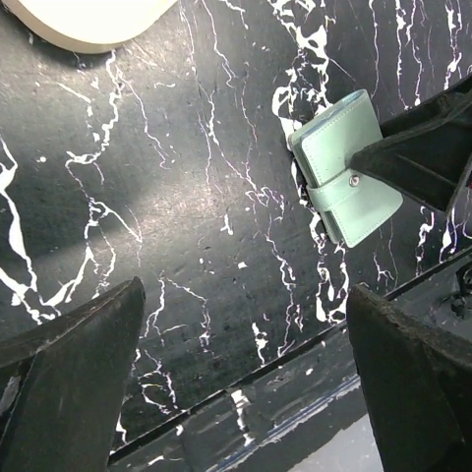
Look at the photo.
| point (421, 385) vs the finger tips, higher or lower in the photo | lower |
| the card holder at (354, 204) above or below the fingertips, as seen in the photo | above |
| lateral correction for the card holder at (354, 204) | right |
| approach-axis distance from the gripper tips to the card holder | 14 cm |
